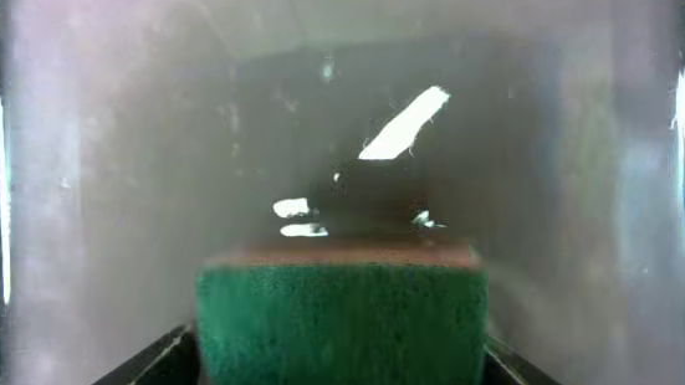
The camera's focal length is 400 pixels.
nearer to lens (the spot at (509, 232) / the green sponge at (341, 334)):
green sponge at (341, 334)
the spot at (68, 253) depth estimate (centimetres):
10.2
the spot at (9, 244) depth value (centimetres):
10.3
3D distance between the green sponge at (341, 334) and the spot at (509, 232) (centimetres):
5.1
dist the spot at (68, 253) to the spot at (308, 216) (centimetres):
6.5
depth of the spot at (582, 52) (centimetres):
9.7
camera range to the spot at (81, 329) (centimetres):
10.1
